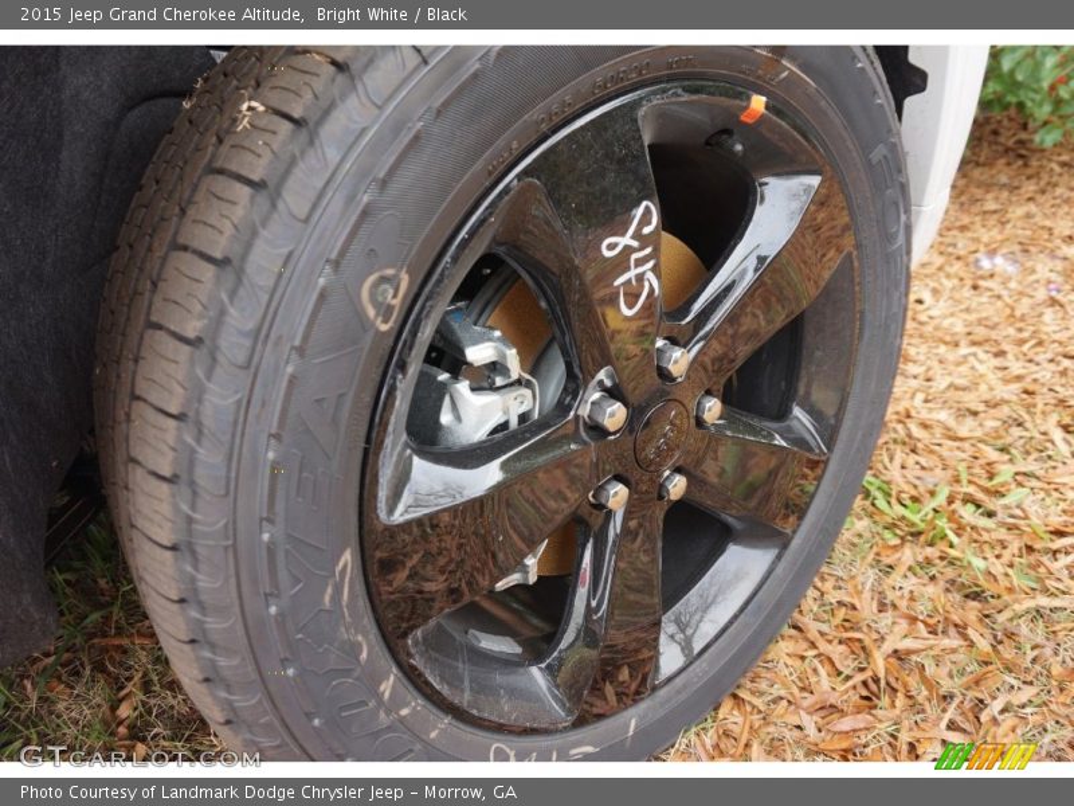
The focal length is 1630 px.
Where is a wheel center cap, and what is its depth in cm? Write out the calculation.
Location: (661, 435)
Edges: (645, 470), (678, 403)
Size in the image = √((678 − 645)² + (470 − 403)²) = 75 px
Physical size ≈ 6.7 cm
Distance = focal length × physical size / size in the image = 1630 × 6.7 / 75 = 145.6 cm
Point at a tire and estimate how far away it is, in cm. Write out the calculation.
Location: (324, 349)
Edges: (136, 578), (807, 47)
Size in the image = √((807 − 136)² + (578 − 47)²) = 856 px
Physical size ≈ 63.7 cm
Distance = focal length × physical size / size in the image = 1630 × 63.7 / 856 = 121.3 cm
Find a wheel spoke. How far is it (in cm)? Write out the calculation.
Location: (608, 235)
Edges: (590, 120), (638, 399)
Size in the image = √((638 − 590)² + (399 − 120)²) = 283 px
Physical size ≈ 23.0 cm
Distance = focal length × physical size / size in the image = 1630 × 23.0 / 283 = 132.5 cm
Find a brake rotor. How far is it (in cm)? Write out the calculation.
Location: (537, 339)
Edges: (537, 572), (661, 234)
Size in the image = √((661 − 537)² + (572 − 234)²) = 360 px
Physical size ≈ 33.9 cm
Distance = focal length × physical size / size in the image = 1630 × 33.9 / 360 = 153.5 cm
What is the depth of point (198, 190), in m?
1.190
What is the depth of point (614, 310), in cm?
135.4
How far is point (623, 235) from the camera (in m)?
1.332
